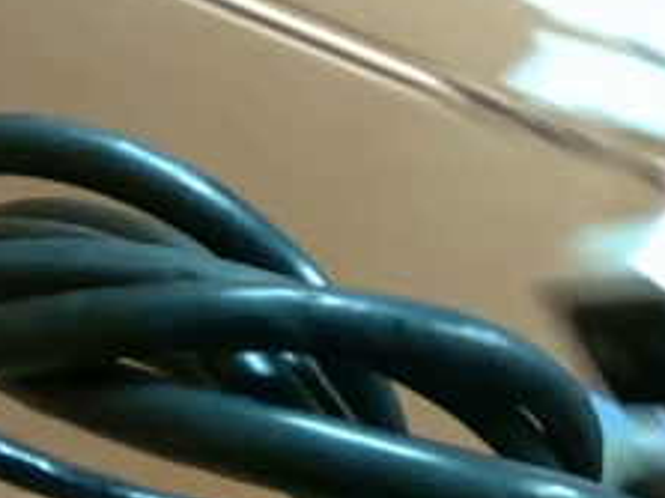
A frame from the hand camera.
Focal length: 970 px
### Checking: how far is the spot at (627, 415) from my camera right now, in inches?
9.2

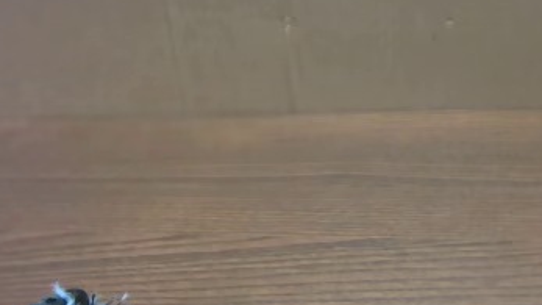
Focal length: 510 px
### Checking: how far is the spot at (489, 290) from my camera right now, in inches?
13.1

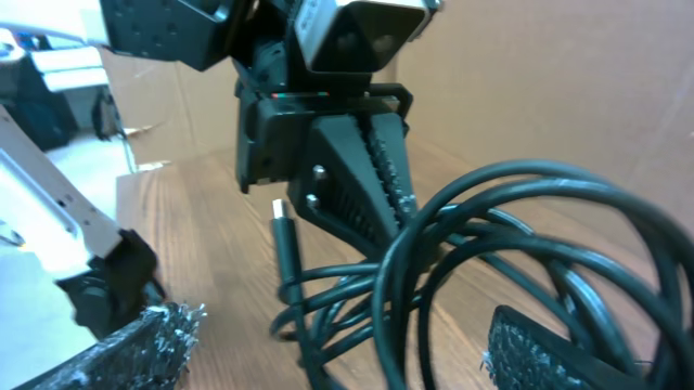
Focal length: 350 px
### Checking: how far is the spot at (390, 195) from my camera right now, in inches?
6.5

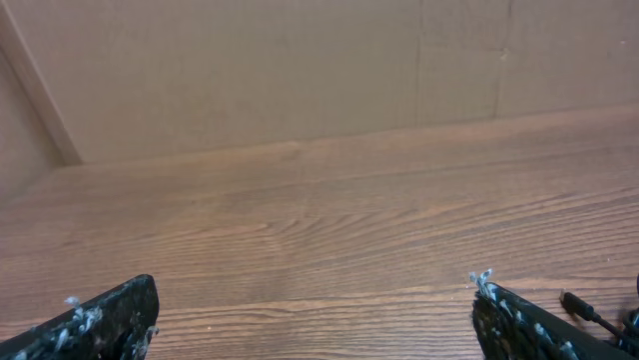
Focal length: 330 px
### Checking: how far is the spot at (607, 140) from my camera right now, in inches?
18.8

